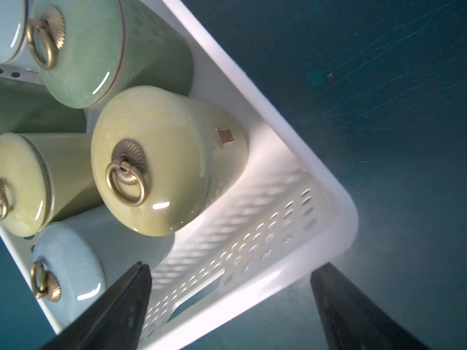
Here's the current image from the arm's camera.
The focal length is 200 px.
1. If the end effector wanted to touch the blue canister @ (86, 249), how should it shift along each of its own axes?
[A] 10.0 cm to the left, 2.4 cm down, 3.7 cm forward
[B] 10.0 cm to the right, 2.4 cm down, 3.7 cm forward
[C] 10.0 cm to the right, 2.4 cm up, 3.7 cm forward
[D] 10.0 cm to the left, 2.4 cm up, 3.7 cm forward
A
